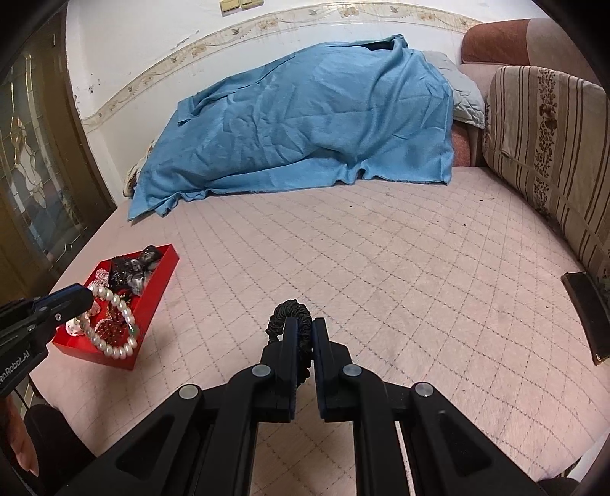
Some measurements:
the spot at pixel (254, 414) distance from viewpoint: 6.3cm
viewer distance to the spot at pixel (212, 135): 55.9cm
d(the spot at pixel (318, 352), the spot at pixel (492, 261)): 31.3cm
